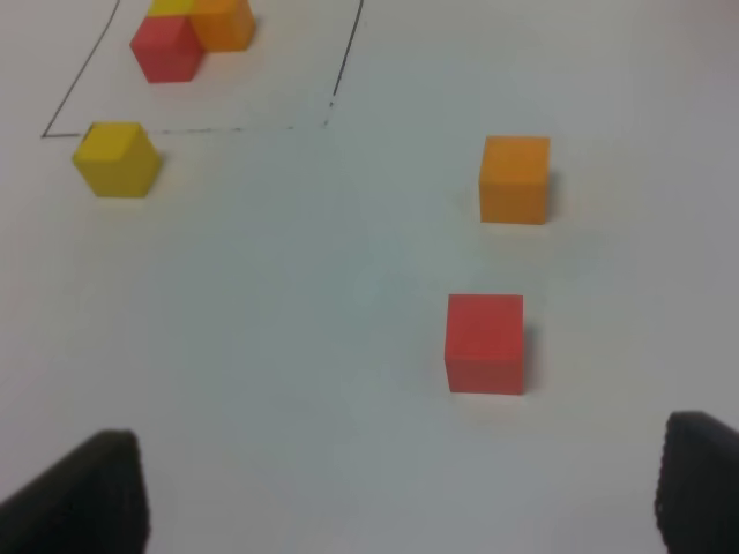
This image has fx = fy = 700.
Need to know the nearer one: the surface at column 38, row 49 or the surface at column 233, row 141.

the surface at column 233, row 141

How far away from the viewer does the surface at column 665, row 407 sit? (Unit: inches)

roughly 14.6 inches

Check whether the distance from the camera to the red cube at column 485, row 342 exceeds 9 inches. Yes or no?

yes

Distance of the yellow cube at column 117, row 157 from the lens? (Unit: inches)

roughly 19.7 inches

